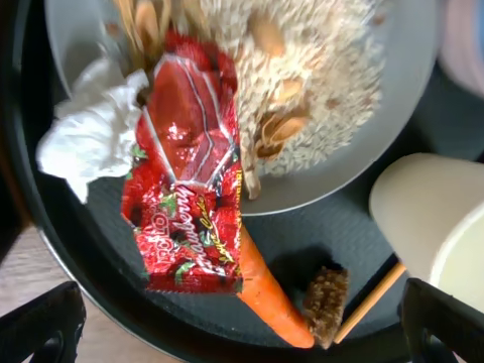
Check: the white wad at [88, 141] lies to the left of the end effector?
yes
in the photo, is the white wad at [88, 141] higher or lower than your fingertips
higher
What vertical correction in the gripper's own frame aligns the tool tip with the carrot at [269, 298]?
down: 0.084 metres
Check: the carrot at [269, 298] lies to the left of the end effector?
no
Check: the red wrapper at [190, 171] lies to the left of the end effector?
yes
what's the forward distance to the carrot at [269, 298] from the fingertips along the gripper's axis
0.081 metres
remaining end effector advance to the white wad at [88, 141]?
0.060 metres
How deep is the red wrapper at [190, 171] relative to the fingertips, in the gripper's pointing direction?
0.060 metres
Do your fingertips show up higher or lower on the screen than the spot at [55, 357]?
higher
